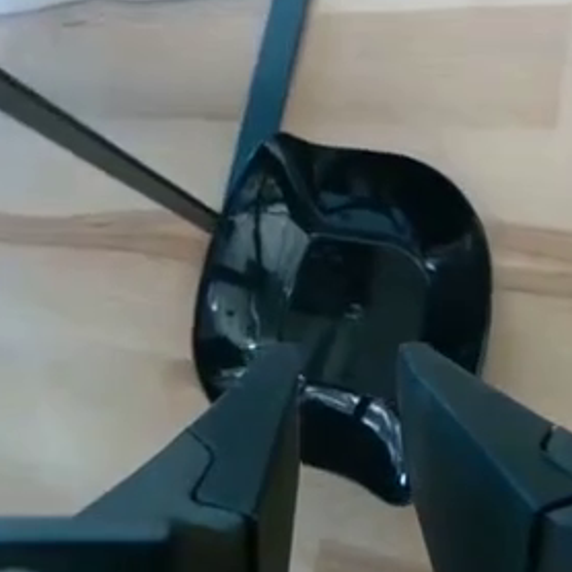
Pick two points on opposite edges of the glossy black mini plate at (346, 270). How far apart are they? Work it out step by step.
Physical span ≈ 8.6 cm
Edge pixels: (212, 240), (478, 366)
Span in the image = √((478 - 212)² + (366 - 240)²) = 294 px
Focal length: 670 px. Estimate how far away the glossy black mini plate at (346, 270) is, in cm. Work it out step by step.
Depth = focal length × physical span / span in the image = 670 × 8.6 / 294 = 19.6 cm
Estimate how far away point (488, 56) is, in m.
0.218
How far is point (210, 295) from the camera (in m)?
0.200
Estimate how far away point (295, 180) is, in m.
0.204
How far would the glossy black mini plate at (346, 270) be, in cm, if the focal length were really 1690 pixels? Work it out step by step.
Depth = focal length × physical span / span in the image = 1690 × 8.6 / 294 = 49.4 cm
